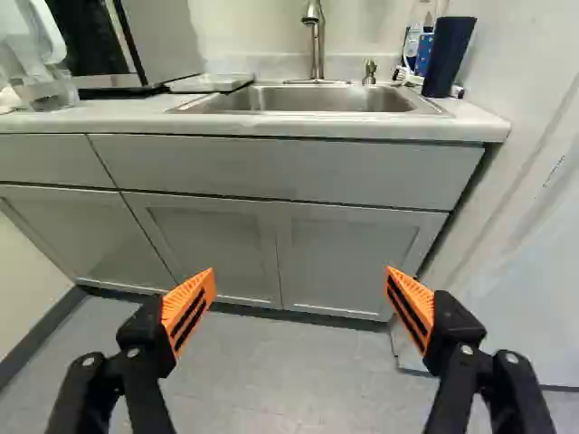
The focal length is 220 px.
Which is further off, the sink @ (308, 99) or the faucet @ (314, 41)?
sink

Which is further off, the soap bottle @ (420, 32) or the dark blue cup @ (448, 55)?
soap bottle

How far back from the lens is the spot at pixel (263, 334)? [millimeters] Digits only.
924

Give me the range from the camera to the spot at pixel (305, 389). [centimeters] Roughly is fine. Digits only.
78

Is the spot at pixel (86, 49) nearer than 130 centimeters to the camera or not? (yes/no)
yes

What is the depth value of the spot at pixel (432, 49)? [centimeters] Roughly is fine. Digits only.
53

